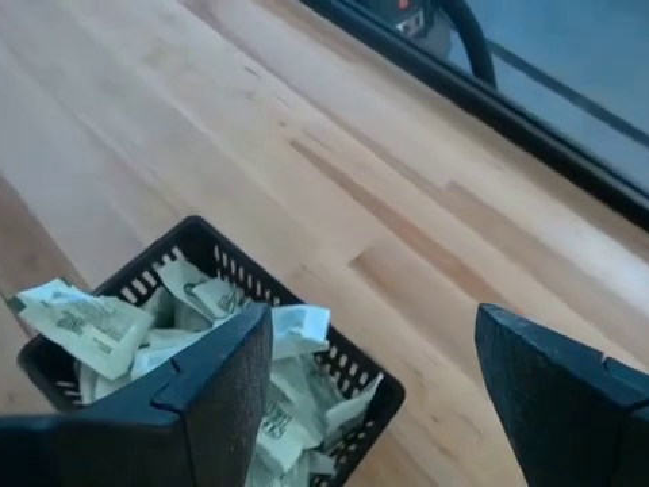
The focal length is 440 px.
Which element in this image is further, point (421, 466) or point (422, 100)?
point (422, 100)

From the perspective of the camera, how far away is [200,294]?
24.3cm

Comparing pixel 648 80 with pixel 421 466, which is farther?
pixel 648 80

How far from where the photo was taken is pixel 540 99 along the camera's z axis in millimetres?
1679

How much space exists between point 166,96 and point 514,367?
14.86 inches

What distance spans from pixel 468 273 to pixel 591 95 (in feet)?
5.936

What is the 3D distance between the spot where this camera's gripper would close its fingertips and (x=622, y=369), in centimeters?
5.2

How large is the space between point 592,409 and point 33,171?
38.8cm

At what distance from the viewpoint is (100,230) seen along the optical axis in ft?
1.029

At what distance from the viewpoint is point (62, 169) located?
1.117ft

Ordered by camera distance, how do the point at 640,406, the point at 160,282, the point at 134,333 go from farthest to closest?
1. the point at 160,282
2. the point at 134,333
3. the point at 640,406

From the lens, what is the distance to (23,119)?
36.7 cm

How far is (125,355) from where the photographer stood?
222mm

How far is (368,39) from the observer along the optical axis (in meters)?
0.423

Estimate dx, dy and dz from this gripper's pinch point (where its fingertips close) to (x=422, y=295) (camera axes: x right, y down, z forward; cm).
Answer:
(5.1, 1.6, 18.4)

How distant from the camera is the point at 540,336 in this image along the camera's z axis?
0.083 metres

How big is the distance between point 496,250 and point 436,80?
0.174 m

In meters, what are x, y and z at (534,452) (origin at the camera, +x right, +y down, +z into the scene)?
(0.039, 0.039, 0.079)

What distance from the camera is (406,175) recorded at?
0.345 meters

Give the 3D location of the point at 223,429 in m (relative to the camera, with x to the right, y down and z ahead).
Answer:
(-0.017, 0.031, 0.073)

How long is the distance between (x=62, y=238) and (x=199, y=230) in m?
0.122

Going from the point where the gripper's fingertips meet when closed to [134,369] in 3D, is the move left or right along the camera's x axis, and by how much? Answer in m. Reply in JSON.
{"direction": "left", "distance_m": 0.105}

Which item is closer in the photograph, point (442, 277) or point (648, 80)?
point (442, 277)

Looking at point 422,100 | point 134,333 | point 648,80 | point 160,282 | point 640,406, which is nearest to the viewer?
point 640,406

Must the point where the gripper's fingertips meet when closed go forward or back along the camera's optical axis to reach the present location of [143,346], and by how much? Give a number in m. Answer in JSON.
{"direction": "forward", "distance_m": 0.118}

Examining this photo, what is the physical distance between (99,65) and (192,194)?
7.07 inches

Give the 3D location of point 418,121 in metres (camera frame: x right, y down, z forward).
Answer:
(0.081, -0.106, 0.376)
